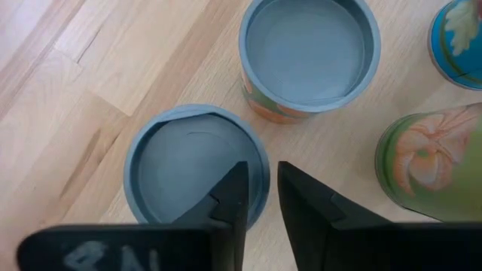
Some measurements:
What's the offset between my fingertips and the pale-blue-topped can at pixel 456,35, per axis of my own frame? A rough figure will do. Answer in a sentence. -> Expressed in the hand's own frame, the displacement to the pale-blue-topped can at pixel 456,35 is 12 centimetres right, 6 centimetres up and 7 centimetres forward.
